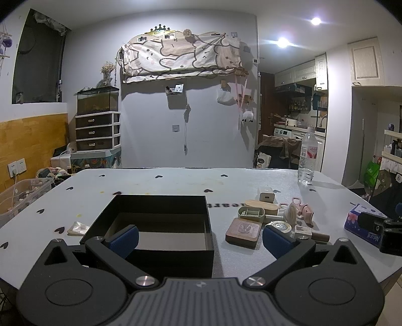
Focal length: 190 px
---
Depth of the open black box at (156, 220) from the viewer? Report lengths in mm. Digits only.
394

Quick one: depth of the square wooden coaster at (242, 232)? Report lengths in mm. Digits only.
360

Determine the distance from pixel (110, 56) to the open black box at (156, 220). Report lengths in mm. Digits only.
1541

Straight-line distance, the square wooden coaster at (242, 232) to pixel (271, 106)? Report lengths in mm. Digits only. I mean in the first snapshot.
3696

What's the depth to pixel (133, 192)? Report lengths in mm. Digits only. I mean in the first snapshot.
570

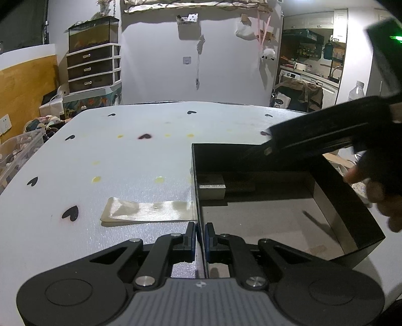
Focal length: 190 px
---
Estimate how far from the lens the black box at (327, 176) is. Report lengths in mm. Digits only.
230

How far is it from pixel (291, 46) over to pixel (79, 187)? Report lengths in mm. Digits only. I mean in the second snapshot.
3977

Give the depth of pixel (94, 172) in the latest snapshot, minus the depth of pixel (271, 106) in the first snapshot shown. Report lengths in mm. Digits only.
-3089

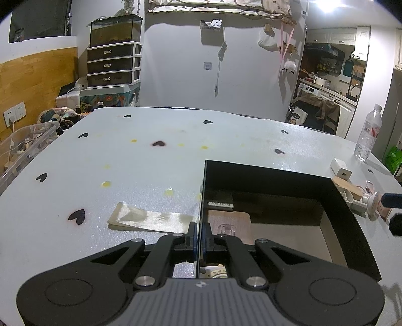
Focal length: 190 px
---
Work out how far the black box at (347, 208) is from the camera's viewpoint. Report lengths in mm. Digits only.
193

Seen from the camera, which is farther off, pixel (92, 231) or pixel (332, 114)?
pixel (332, 114)

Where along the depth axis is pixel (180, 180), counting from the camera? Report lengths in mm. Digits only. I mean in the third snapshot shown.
311

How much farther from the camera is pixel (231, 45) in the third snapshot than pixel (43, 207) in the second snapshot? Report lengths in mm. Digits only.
790

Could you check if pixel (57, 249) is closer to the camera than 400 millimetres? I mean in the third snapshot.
Yep

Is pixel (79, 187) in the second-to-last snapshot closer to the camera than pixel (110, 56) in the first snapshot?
Yep

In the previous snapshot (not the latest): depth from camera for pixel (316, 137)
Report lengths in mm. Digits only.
98

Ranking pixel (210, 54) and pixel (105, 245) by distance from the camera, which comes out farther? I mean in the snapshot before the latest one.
pixel (210, 54)

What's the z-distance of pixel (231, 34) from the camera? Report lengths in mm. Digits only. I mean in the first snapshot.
1177

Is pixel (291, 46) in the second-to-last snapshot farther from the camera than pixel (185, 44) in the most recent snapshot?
Yep

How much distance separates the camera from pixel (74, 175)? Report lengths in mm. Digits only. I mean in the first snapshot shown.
719

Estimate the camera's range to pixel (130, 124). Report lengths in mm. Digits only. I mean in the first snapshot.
1422

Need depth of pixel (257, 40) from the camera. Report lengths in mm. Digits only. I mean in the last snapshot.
959

